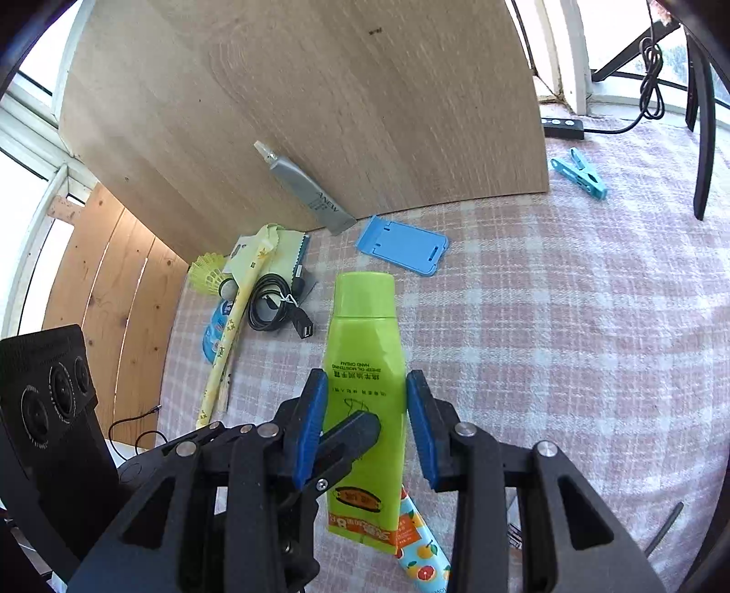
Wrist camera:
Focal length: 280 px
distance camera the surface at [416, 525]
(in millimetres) approximately 138 millimetres
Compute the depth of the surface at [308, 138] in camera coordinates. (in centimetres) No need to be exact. approximately 19 centimetres
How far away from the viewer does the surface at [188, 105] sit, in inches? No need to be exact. approximately 7 inches
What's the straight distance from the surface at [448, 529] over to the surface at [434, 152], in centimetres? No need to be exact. approximately 26 centimetres
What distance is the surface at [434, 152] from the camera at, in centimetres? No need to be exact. approximately 18 centimetres
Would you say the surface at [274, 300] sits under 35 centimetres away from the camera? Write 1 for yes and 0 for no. 1
